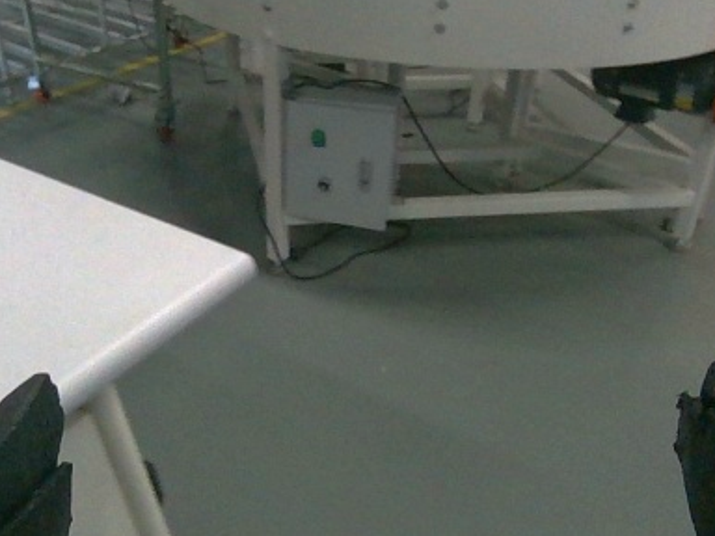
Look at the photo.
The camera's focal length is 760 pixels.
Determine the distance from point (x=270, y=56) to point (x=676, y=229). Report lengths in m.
~1.229 meters.

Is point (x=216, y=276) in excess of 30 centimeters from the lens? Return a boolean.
True

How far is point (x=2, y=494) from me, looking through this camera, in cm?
~8.1 centimeters.

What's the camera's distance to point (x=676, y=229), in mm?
~2130 millimeters.

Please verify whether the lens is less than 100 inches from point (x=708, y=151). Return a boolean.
True

